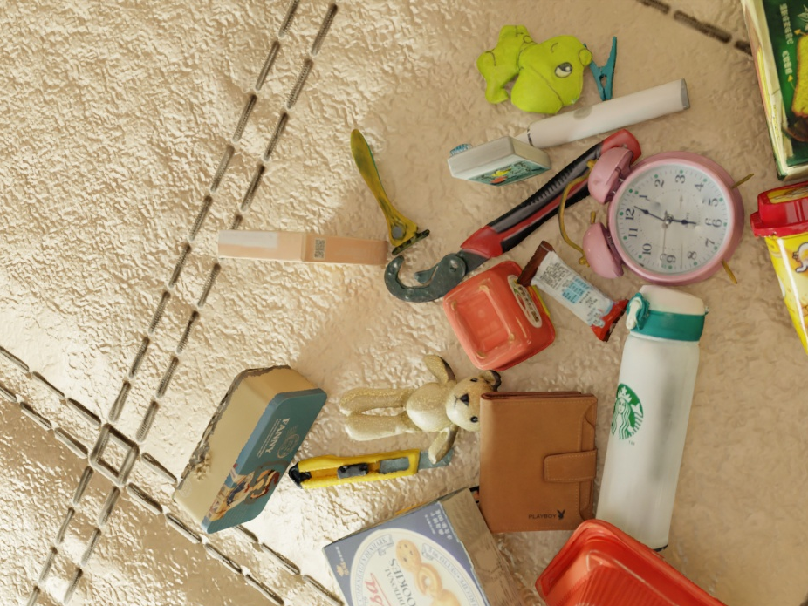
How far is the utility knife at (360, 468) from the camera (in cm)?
80.9
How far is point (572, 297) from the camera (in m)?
0.70
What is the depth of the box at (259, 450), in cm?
80.7
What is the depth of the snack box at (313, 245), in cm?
73.2
